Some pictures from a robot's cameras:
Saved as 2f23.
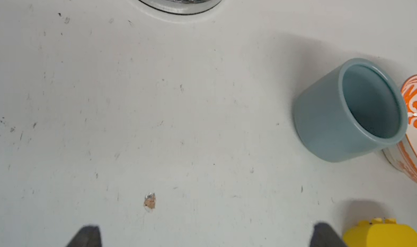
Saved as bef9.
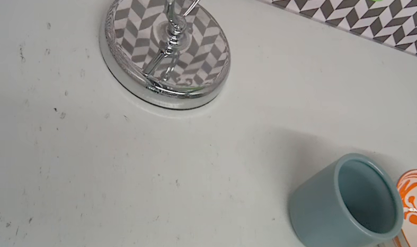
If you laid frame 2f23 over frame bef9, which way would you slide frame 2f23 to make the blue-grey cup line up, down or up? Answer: Down.
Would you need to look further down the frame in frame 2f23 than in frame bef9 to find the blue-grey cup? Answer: No.
